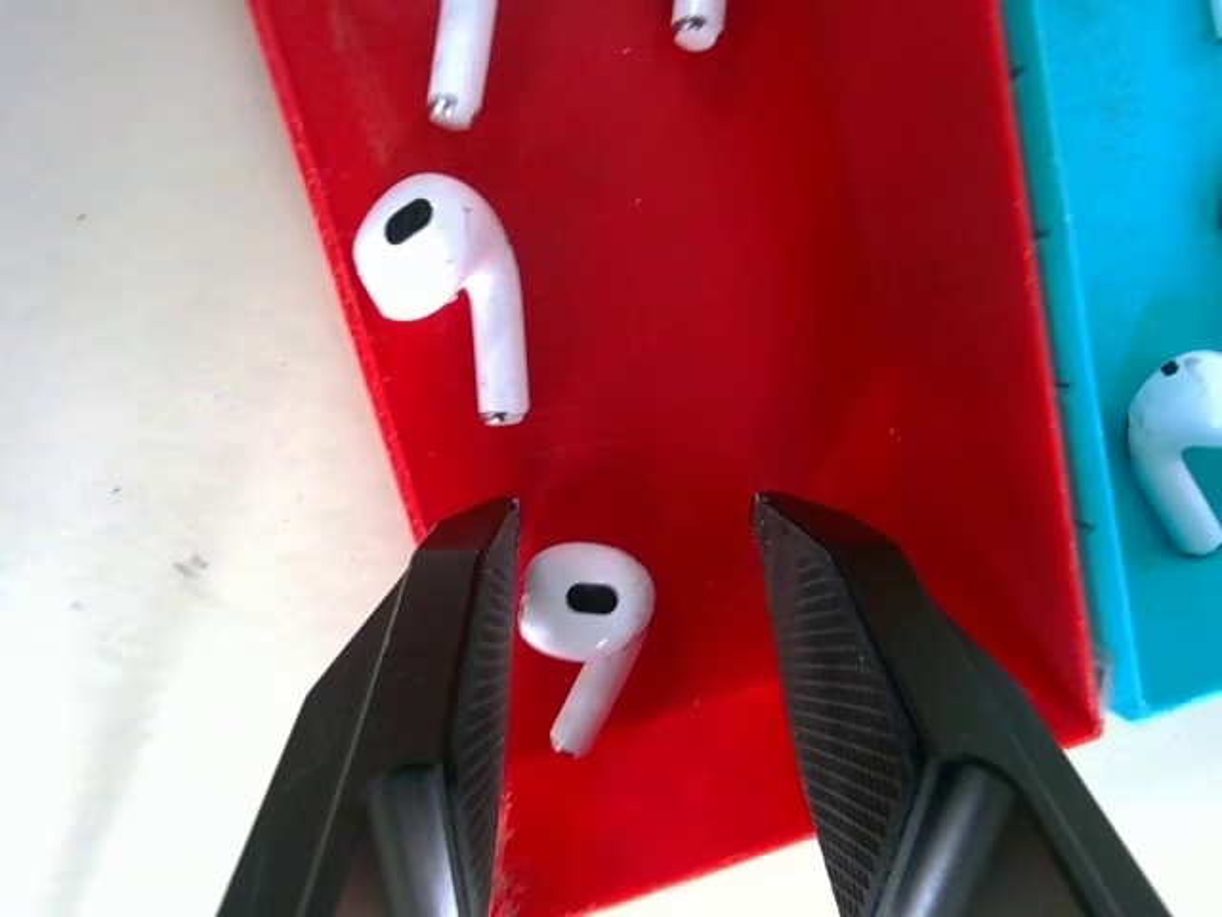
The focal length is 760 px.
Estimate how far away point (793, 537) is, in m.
0.084
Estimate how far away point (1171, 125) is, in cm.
12.7
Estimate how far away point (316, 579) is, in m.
0.120
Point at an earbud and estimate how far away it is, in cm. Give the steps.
Position in the image: (430, 243)
Opposite edges: (378, 199), (526, 354)
Size in pixels = √((526 − 378)² + (354 − 199)²) = 214 px
True size ≈ 2.7 cm
Distance = focal length × true size ÷ size in pixels = 760 × 2.7 ÷ 214 = 9.6 cm
